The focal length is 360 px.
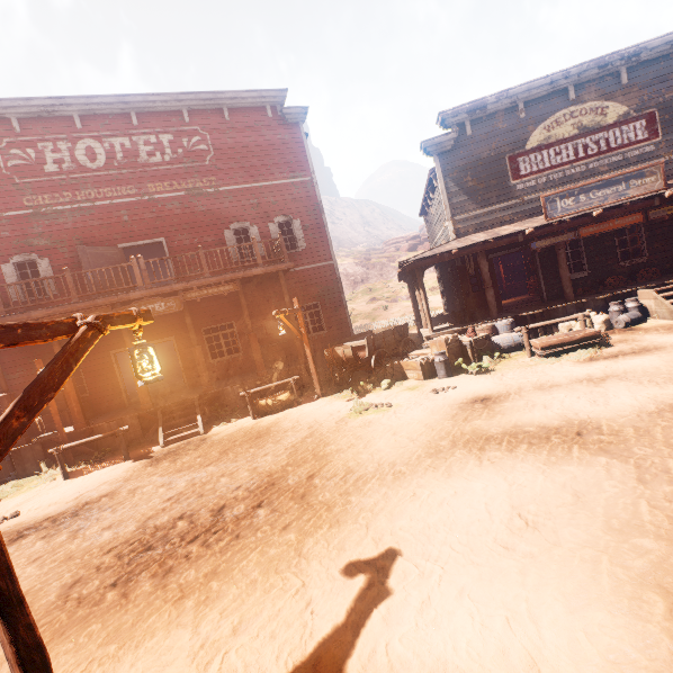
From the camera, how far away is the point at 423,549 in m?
3.69

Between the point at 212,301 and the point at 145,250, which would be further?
the point at 145,250

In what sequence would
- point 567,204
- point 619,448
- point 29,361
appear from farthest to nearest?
1. point 29,361
2. point 567,204
3. point 619,448

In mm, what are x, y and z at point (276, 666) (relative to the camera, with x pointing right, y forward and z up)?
(-476, 2780, -2608)

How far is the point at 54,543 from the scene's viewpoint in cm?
595

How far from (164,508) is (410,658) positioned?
17.0ft

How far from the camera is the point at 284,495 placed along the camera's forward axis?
18.5ft

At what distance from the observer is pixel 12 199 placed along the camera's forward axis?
1331 centimetres

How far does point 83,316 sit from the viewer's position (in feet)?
9.82

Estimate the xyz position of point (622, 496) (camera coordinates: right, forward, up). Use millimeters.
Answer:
(2998, 3754, -1683)

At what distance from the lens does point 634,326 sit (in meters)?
10.9

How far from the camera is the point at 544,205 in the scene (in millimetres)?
11958

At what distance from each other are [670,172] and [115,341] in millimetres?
21511

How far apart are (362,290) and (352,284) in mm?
4083

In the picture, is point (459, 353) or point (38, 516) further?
point (459, 353)

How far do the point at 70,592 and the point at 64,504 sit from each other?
4147 millimetres

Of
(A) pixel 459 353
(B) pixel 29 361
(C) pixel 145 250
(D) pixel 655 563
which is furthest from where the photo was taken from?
(C) pixel 145 250

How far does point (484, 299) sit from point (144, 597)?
44.2 ft

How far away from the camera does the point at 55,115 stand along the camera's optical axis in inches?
543

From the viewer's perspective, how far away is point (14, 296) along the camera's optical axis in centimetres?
1319

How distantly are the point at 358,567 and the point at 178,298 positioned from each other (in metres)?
10.7

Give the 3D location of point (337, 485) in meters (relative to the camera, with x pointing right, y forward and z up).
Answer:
(0.01, 5.52, -2.31)

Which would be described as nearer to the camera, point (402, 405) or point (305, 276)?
point (402, 405)
